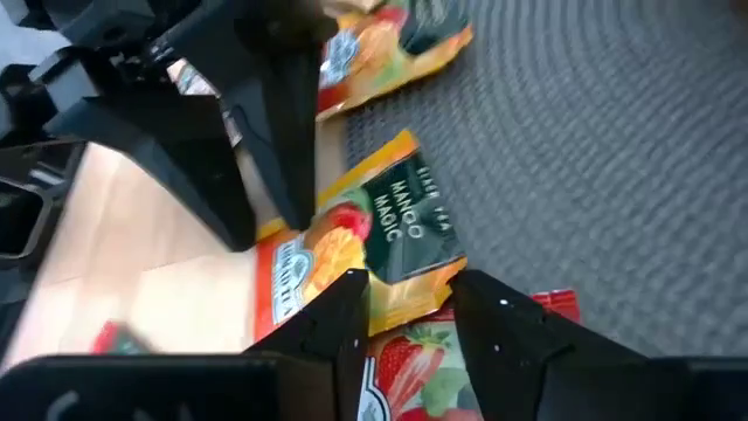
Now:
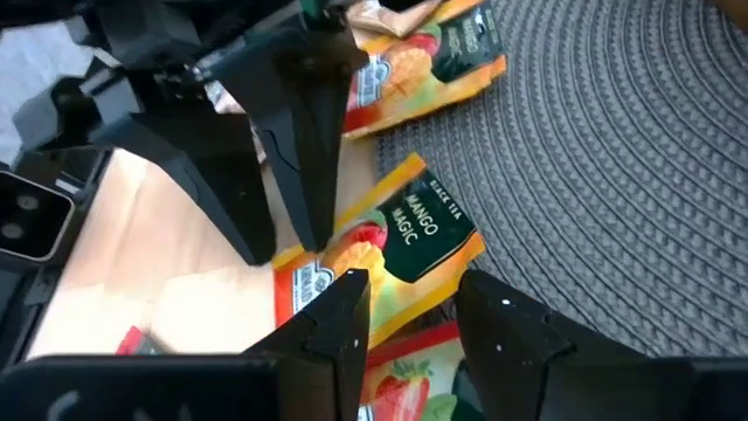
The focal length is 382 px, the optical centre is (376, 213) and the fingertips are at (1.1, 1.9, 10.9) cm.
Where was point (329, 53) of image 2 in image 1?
[295, 16]
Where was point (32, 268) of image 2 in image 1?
[10, 266]
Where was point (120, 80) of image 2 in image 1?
[73, 63]
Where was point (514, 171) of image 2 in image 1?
[483, 147]
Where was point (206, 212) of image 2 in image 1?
[178, 198]
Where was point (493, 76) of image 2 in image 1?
[460, 48]
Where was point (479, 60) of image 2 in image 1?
[446, 31]
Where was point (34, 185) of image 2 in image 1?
[3, 181]
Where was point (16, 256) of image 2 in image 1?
out of view
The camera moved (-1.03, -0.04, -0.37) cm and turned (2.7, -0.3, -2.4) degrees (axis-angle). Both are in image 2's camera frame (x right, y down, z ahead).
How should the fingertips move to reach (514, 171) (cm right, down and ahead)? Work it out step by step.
Same point in image 1: (483, 147)
Lens distortion: small
Without the rotation = (483, 147) rotated by (-2.7, 0.3, 2.4) degrees = (487, 170)
Shift in x = 487 − 514 = -27 px
Pixels from centre = 487 − 376 = 111 px
Depth = (focal length × move right − pixels from centre × move ahead) ÷ shift = (382 × (-1.03) − 111 × (-0.37)) ÷ (-27) = (-393.46 − (-41.07)) ÷ (-27) = -352.39 ÷ (-27) = 13.1 cm
Right of the camera = (x − centre x) × depth ÷ focal length = (514 − 376) × 13.1 ÷ 382 = 4.7 cm
Down from the camera = (y − centre y) × depth ÷ focal length = (171 − 213) × 13.1 ÷ 382 = -1.4 cm
From the fingertips = (right, down, depth) − fingertips = (4.7, -1.4, 13.1) − (1.1, 1.9, 10.9) = (3.6, -3.3, 2.2) cm
Would closing now pinch that exact spot? no
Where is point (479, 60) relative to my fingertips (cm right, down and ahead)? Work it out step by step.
Same point in image 1: (446, 31)
Lens distortion: small
Without the rotation = (446, 31) rotated by (-2.7, 0.3, 2.4) degrees = (454, 55)
Shift in x = 454 − 479 = -25 px
Pixels from centre = 454 − 376 = 78 px
Depth = (focal length × move right − pixels from centre × move ahead) ÷ shift = (382 × (-1.03) − 78 × (-0.37)) ÷ (-25) = (-393.46 − (-28.86)) ÷ (-25) = -364.6 ÷ (-25) = 14.6 cm
Right of the camera = (x − centre x) × depth ÷ focal length = (479 − 376) × 14.6 ÷ 382 = 3.9 cm
Down from the camera = (y − centre y) × depth ÷ focal length = (60 − 213) × 14.6 ÷ 382 = -5.8 cm
From the fingertips = (right, down, depth) − fingertips = (3.9, -5.8, 14.6) − (1.1, 1.9, 10.9) = (2.8, -7.7, 3.7) cm
Would closing now pinch that exact spot? no
